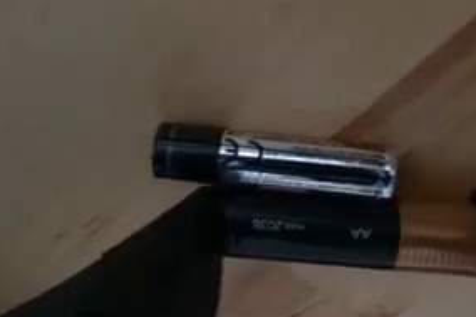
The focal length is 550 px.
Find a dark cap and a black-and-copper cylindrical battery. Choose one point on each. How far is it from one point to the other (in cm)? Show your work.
Dark cap: at (188, 151), depth ≈ 9.6 cm
Black-and-copper cylindrical battery: at (352, 235), depth ≈ 9.6 cm
Gap across the image ≈ 3.3 cm
Depth gap = 9.6 - 9.6 = 0.0 cm
Distance = √(gap across the image² + depth gap²) = √(3.3² + 0.0²) = 3.3 cm
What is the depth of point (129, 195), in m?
0.111
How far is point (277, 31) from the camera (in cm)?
9.2
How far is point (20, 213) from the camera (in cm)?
11.5
